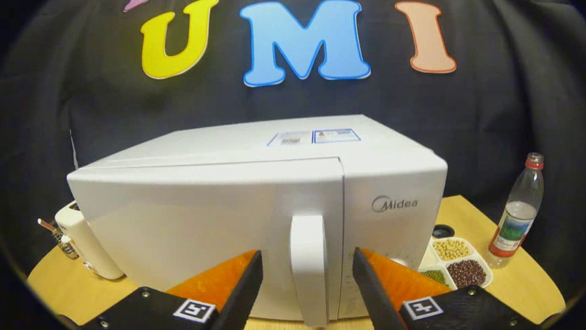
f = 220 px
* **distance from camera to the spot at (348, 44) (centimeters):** 49.7
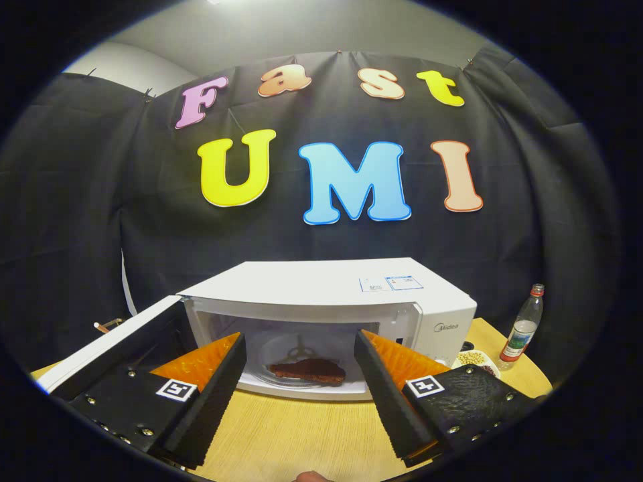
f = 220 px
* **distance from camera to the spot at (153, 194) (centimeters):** 70.0
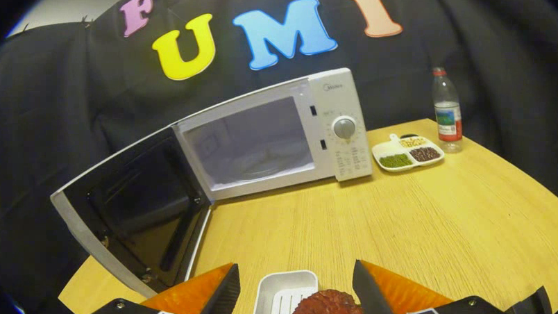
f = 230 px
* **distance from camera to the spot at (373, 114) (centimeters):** 78.2
